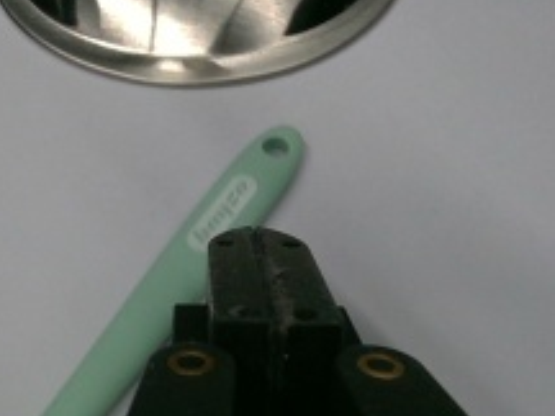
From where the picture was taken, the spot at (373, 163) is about 0.159 metres away.
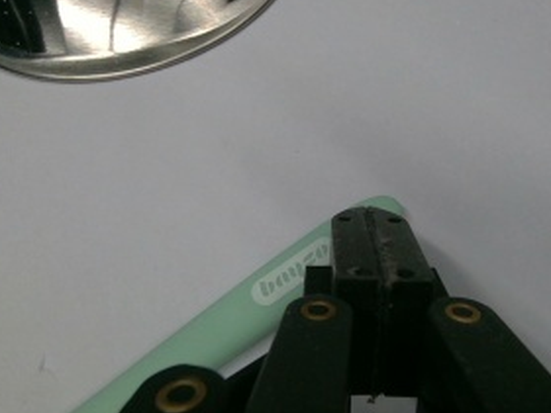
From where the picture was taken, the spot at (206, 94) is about 0.153 metres away.
